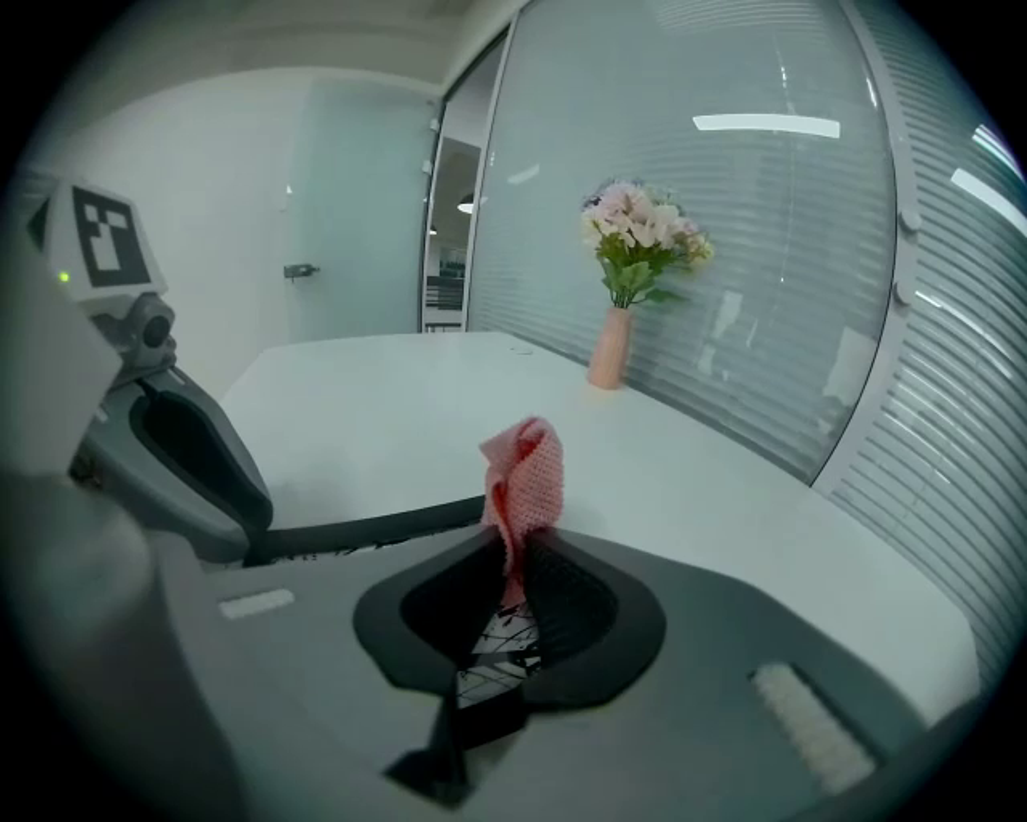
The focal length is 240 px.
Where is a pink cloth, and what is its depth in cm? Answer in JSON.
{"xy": [525, 474], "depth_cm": 10.5}
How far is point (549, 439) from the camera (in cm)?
10.9
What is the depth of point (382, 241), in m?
1.28
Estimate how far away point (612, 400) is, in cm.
34.3
